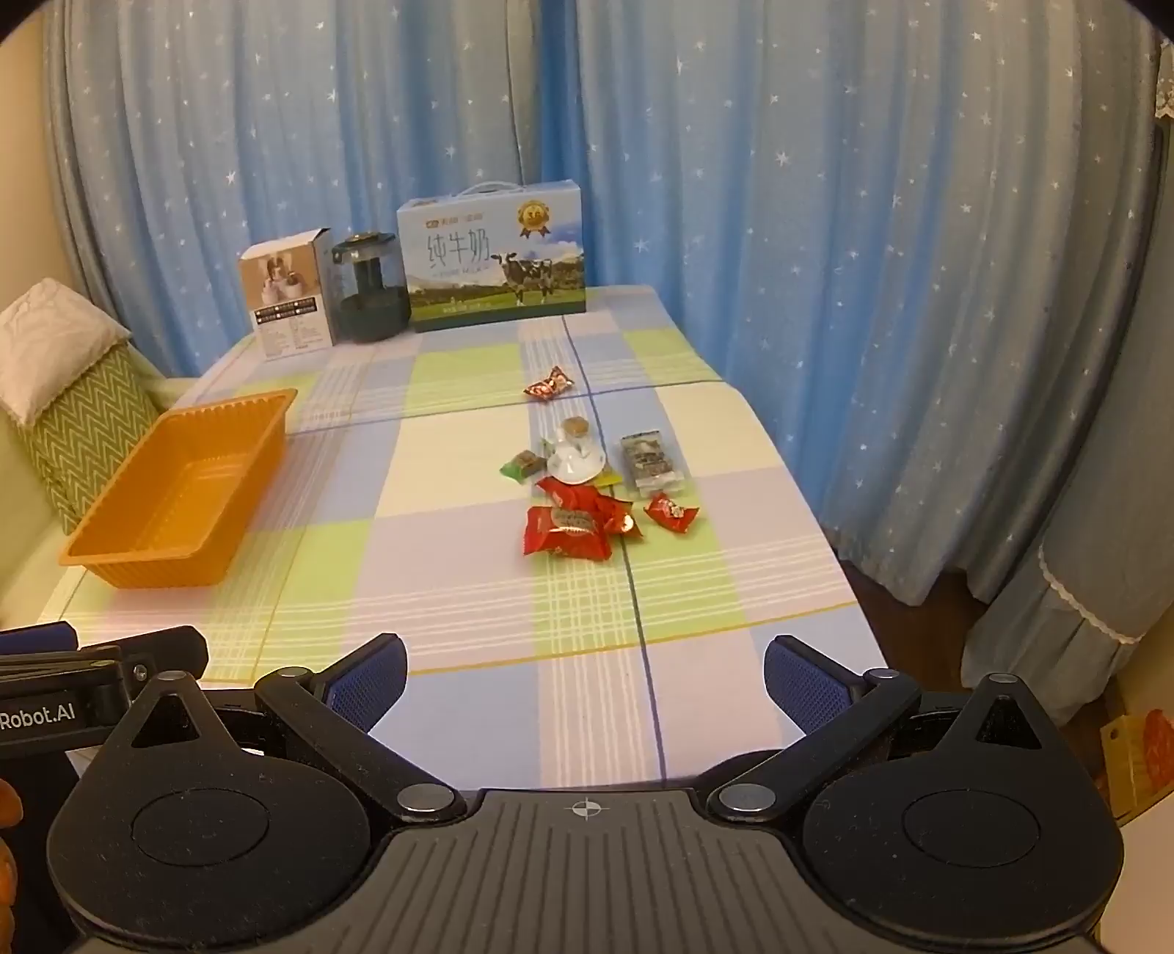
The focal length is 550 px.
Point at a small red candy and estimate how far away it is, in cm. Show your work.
Pixel: (670, 514)
Endpoints: (649, 504), (691, 522)
Span in pixels = sqrt((691 - 649)^2 + (522 - 504)^2) = 46 px
Real span ≈ 3.8 cm
Depth = focal length * real span / span in pixels = 550 * 3.8 / 46 = 45.4 cm
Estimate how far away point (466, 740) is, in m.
0.317
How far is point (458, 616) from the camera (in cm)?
39.4
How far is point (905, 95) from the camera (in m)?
0.643
